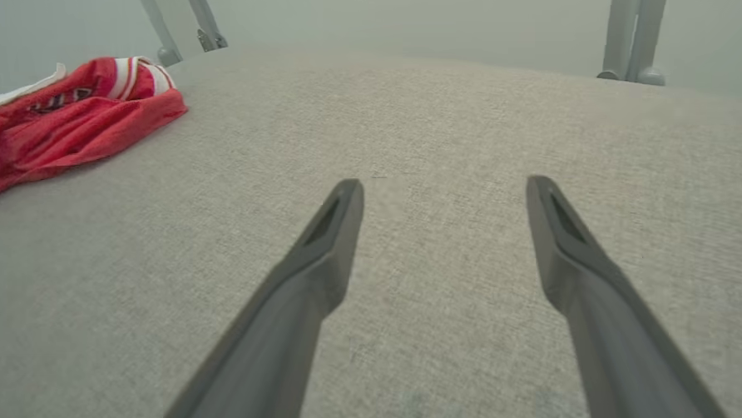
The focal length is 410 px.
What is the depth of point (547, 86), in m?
0.363
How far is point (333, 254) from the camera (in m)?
0.084
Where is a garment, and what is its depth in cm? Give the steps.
Pixel: (80, 119)
Endpoints: (12, 99), (48, 176)
Span in the image = √((48 − 12)² + (176 − 99)²) = 85 px
Physical span ≈ 6.6 cm
Distance from the camera = focal length × physical span ÷ span in the image = 410 × 6.6 ÷ 85 = 31.8 cm
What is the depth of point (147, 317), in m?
0.208
